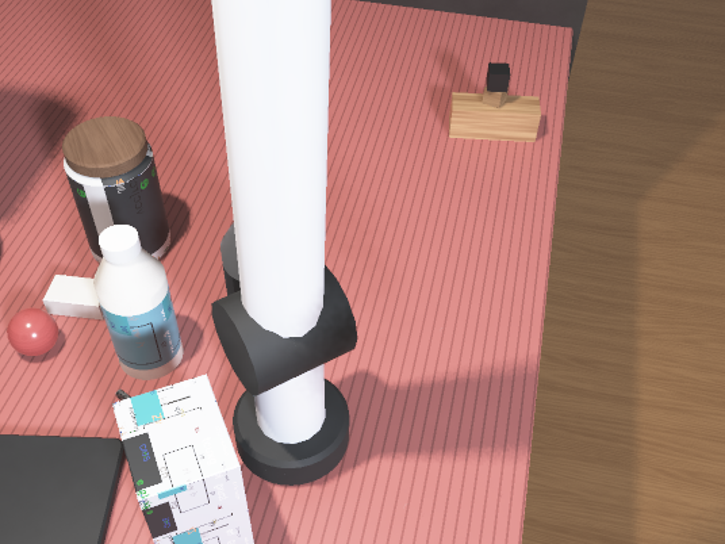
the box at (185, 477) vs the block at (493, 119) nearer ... the box
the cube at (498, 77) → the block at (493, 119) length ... 5.0 cm
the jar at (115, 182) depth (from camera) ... 73.2 cm
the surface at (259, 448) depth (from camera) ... 63.9 cm
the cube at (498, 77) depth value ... 91.9 cm
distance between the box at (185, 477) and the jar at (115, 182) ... 31.7 cm
